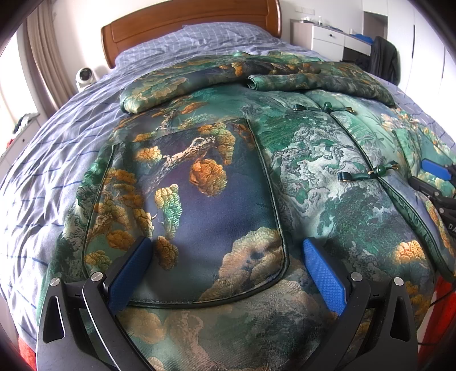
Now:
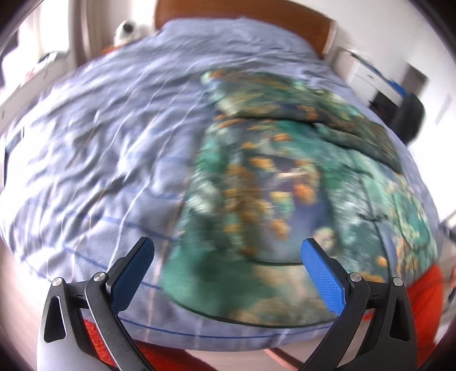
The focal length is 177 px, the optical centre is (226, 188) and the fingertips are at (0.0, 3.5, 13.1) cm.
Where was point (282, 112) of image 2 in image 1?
[194, 81]
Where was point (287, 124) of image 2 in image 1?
[204, 92]
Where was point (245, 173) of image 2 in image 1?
[121, 176]
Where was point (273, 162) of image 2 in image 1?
[169, 143]
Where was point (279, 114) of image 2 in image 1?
[190, 85]
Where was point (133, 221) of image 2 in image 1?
[35, 256]
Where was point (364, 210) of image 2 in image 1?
[351, 164]
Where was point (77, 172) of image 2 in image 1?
[20, 220]
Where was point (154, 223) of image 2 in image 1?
[47, 255]
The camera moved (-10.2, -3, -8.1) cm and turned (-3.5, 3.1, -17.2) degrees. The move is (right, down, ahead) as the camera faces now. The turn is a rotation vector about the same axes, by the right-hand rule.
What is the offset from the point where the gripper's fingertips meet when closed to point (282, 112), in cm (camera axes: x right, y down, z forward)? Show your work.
In image 1: (194, 81)
Lens distortion: too large to triangulate
Depth ≈ 26.2 cm
Right of the camera ≈ 9.3 cm
Down from the camera ≈ -12.6 cm
Offset = (right, down, depth) - fingertips = (9.3, -12.6, 26.2) - (0.0, 3.5, 13.1) = (9.3, -16.1, 13.1) cm
Would closing now pinch that exact spot? no
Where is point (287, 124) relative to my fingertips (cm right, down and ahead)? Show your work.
In image 1: (204, 92)
Lens distortion: too large to triangulate
Depth ≈ 26.5 cm
Right of the camera ≈ 10.1 cm
Down from the camera ≈ -10.5 cm
Offset = (right, down, depth) - fingertips = (10.1, -10.5, 26.5) - (0.0, 3.5, 13.1) = (10.1, -14.0, 13.4) cm
Would closing now pinch that exact spot? no
